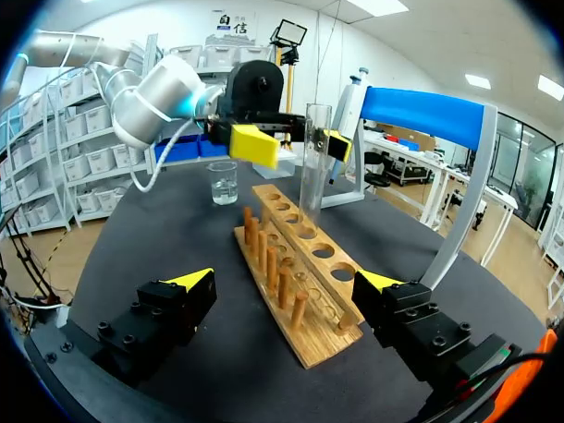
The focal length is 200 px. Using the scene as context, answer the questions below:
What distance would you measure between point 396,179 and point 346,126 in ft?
10.879

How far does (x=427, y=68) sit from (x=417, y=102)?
16.465ft

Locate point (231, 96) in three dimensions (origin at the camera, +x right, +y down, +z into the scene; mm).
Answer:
(-58, -131, 190)

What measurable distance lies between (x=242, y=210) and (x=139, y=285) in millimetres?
258

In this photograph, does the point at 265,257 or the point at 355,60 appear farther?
the point at 355,60

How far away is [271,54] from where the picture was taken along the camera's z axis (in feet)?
4.646

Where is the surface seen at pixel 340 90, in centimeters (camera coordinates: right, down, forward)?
(87.0, -179.1, 241.3)

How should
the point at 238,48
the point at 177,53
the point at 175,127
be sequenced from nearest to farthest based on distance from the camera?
the point at 177,53 → the point at 238,48 → the point at 175,127

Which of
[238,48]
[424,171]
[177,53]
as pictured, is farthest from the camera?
[424,171]

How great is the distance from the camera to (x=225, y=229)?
1.121 feet

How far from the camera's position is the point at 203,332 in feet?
0.556

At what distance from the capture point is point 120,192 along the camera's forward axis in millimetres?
1425

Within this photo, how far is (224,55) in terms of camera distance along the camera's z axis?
1287 mm

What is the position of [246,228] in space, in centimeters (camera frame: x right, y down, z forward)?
(-5.0, 2.4, 26.9)

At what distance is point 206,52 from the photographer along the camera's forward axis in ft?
4.001

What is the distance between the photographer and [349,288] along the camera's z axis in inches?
5.32

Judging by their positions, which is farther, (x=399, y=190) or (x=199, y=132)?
(x=399, y=190)

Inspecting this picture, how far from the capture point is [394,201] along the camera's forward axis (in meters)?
2.347

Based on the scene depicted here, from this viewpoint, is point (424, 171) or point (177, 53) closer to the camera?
point (177, 53)

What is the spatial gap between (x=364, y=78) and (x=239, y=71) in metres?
0.229

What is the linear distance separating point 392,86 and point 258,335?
13.562 feet

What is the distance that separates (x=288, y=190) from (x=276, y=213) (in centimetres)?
27.8

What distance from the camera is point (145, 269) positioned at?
235 millimetres
